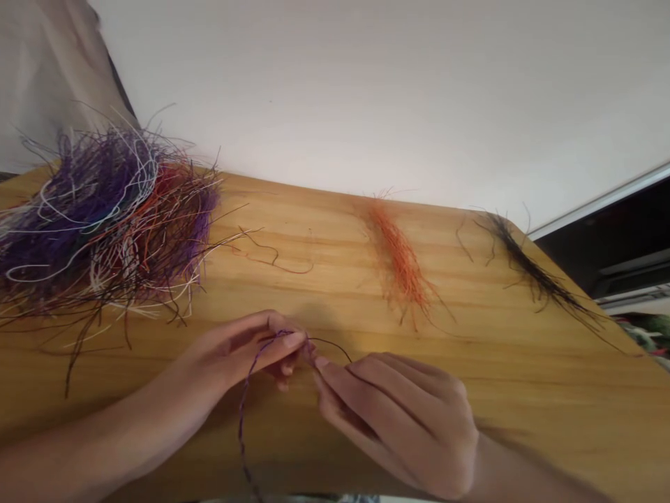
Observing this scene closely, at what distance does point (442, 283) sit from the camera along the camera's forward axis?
0.326m

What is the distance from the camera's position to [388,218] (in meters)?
0.409

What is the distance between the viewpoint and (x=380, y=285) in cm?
29.4

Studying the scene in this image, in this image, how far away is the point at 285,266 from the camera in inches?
10.64

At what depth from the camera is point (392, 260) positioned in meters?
0.330

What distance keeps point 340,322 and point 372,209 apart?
28.3 centimetres

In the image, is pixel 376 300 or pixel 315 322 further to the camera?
pixel 376 300

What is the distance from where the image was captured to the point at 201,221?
258mm

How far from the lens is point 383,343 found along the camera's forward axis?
23.6cm

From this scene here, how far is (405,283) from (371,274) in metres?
0.047

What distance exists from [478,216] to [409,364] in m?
0.455

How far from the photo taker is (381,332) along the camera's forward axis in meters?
0.244

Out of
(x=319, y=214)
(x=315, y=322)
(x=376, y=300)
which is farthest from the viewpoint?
(x=319, y=214)

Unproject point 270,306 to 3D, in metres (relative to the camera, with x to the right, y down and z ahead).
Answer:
(-0.069, 0.078, 0.227)

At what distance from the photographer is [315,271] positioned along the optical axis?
10.97 inches

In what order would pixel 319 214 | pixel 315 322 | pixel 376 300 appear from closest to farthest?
pixel 315 322 < pixel 376 300 < pixel 319 214

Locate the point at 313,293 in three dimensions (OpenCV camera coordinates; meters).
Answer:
(-0.026, 0.065, 0.255)

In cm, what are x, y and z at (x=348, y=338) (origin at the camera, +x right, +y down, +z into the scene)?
(1.3, 11.8, 22.9)

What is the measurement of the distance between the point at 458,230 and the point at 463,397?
36.9cm

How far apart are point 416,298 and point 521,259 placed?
0.790 ft

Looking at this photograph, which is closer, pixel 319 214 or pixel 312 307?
pixel 312 307

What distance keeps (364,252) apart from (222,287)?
20.2 centimetres
